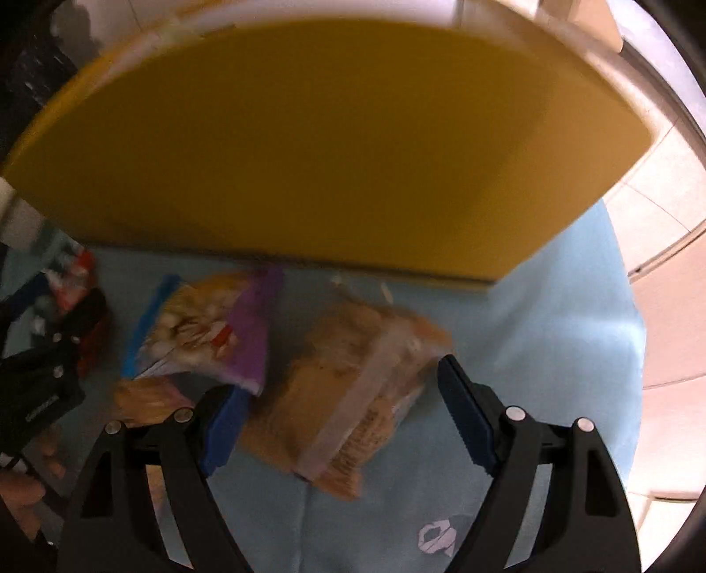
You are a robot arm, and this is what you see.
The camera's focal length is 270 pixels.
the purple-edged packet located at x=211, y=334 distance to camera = 99 millimetres
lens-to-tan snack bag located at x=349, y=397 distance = 89 millimetres
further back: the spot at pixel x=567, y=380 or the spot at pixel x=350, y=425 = the spot at pixel x=567, y=380
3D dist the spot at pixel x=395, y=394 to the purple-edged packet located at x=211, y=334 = 77 millimetres
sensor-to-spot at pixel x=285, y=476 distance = 105 millimetres
